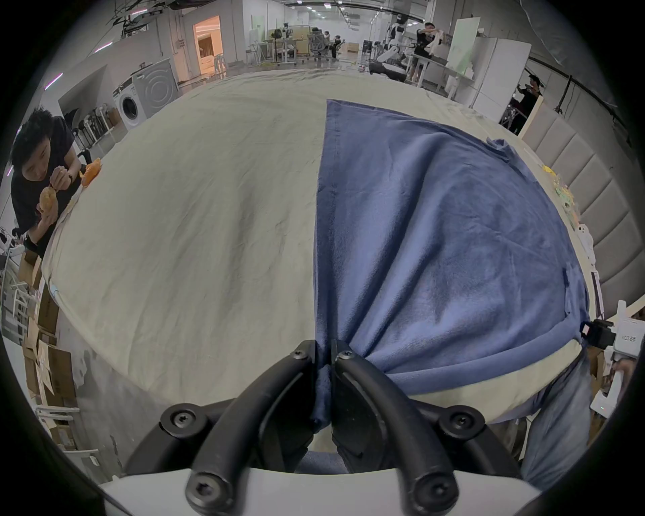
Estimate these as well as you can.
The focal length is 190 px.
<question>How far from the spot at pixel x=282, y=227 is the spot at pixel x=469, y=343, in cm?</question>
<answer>20.4</answer>
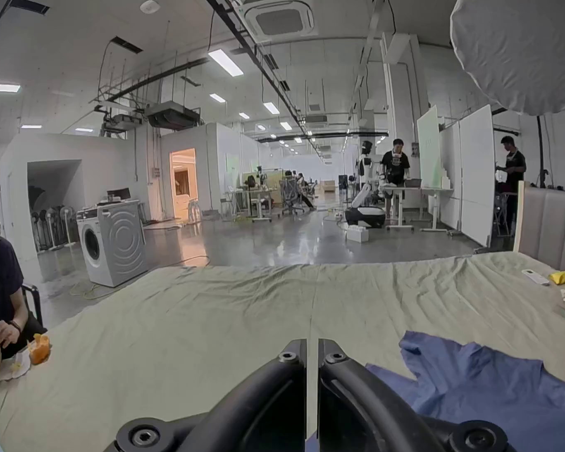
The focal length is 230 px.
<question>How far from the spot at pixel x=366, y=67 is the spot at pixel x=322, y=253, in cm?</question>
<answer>596.5</answer>
